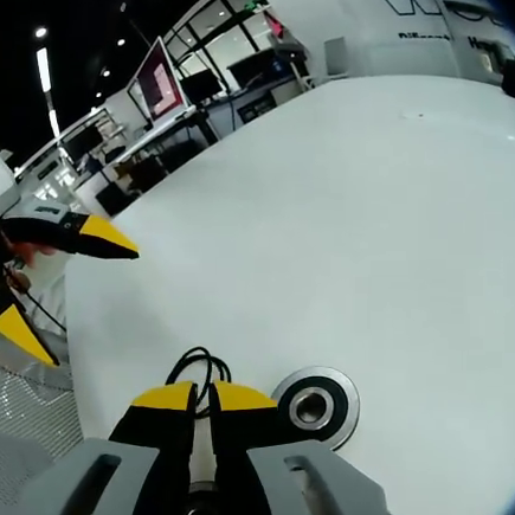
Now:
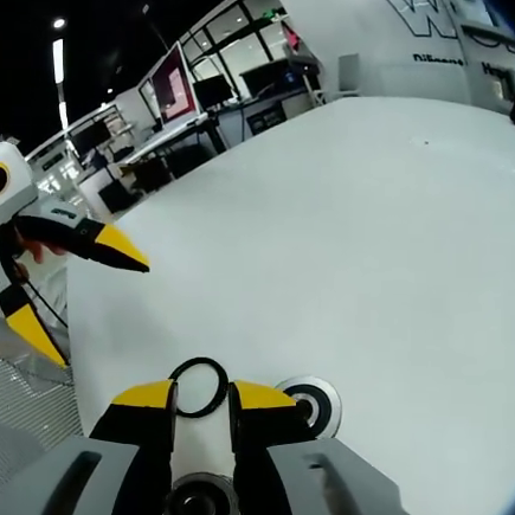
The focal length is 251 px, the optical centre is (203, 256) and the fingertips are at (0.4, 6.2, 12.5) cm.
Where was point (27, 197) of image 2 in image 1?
[10, 199]
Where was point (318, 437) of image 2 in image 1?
[334, 435]
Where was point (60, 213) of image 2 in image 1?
[44, 210]
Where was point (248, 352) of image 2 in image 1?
[253, 343]
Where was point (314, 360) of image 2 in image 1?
[324, 348]
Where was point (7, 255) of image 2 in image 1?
out of view
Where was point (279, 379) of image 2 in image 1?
[289, 371]
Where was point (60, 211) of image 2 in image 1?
[44, 208]
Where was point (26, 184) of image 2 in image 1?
[8, 186]
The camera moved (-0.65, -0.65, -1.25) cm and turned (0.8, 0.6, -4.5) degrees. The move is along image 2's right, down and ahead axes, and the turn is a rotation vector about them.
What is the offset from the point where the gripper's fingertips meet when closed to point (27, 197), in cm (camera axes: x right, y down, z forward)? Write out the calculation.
Same point in image 1: (10, 199)
Lens distortion: too large to triangulate
Estimated depth ≈ 16.9 cm
Right of the camera ≈ -14.8 cm
Down from the camera ≈ -5.0 cm
From the fingertips = (right, down, depth) - fingertips = (-14.8, -5.0, 16.9) - (0.4, 6.2, 12.5) = (-15.2, -11.2, 4.4) cm
Between the fingers? no
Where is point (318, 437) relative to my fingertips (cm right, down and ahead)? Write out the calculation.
Same point in image 1: (334, 435)
Lens distortion: too large to triangulate
Estimated depth ≈ 8.6 cm
Right of the camera ≈ 5.4 cm
Down from the camera ≈ 8.4 cm
From the fingertips = (right, down, depth) - fingertips = (5.4, 8.4, 8.6) - (0.4, 6.2, 12.5) = (5.0, 2.2, -3.9) cm
Between the fingers? no
